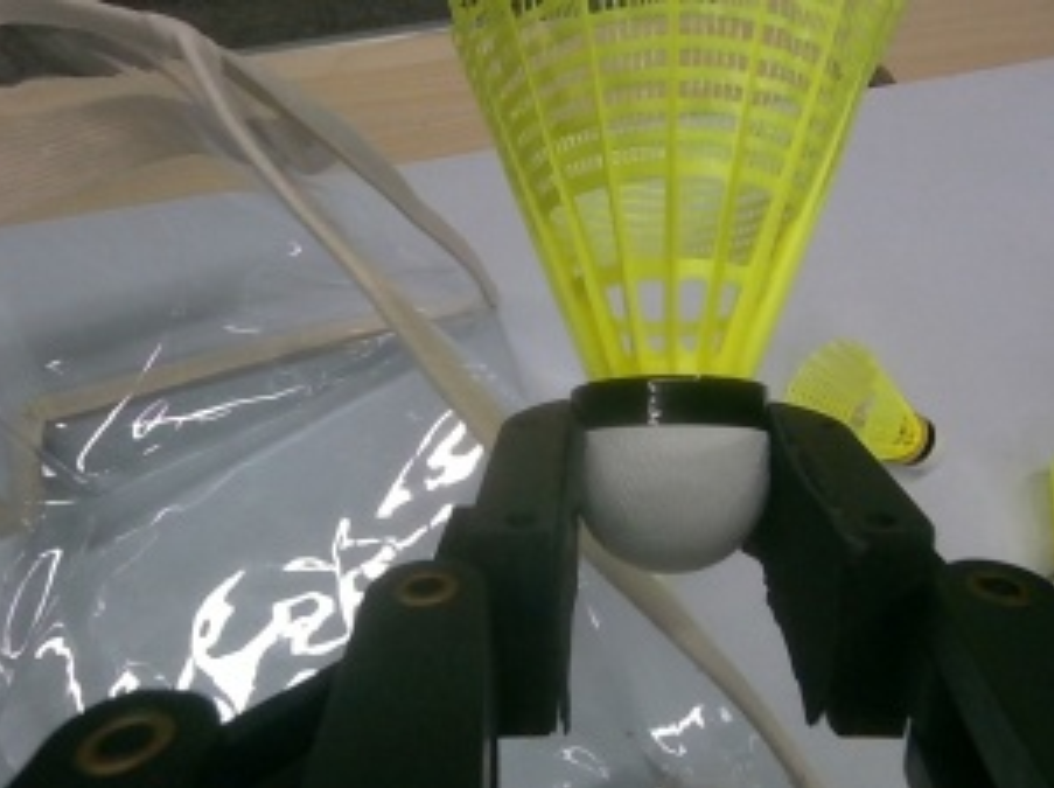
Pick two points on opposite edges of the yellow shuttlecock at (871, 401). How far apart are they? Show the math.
Real span: about 7.3 cm
Edge pixels: (807, 361), (934, 442)
Span in pixels = sqrt((934 - 807)^2 + (442 - 361)^2) = 151 px
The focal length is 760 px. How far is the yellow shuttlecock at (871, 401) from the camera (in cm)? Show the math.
Distance from the camera = focal length * real span / span in pixels = 760 * 7.3 / 151 = 36.7 cm
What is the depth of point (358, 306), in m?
0.35
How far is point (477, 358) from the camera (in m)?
0.36
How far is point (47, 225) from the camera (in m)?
0.33
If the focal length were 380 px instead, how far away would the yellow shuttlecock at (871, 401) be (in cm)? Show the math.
Distance from the camera = focal length * real span / span in pixels = 380 * 7.3 / 151 = 18.4 cm
